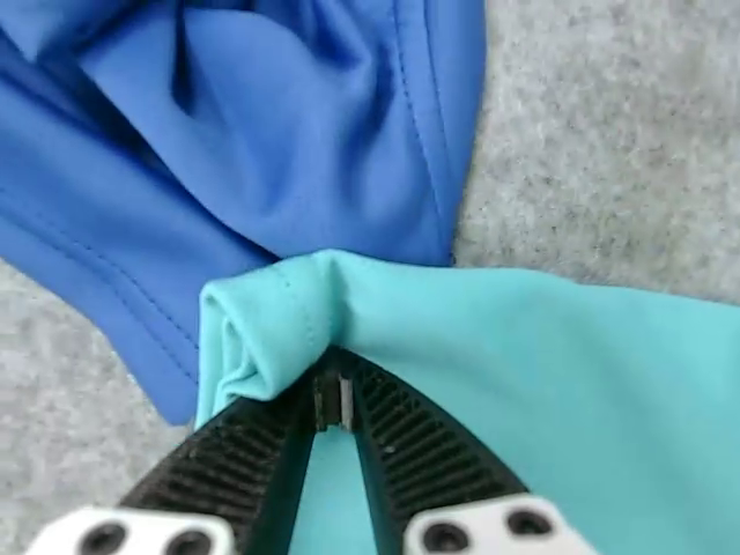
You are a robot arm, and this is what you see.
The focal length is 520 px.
Tell me how much more distant the spot at (636, 150) is than the spot at (359, 109). Answer in millimeters. Use a full sentence. -> Seen from the camera, the spot at (636, 150) lies further off than the spot at (359, 109) by about 27 mm.
I need the actual distance from the spot at (592, 378) to the spot at (636, 150), not the on-screen one. Answer in millimeters. Use a full sentence. -> The spot at (592, 378) and the spot at (636, 150) are 57 mm apart.
What's the camera's distance to the spot at (694, 311) in millimeters? Use a full sentence. -> Seen from the camera, the spot at (694, 311) lies at a depth of 129 mm.
What's the as-the-crow-flies distance from the spot at (498, 324) to the spot at (694, 311) in millimeters? Use a full sentence. -> The spot at (498, 324) and the spot at (694, 311) are 49 mm apart.
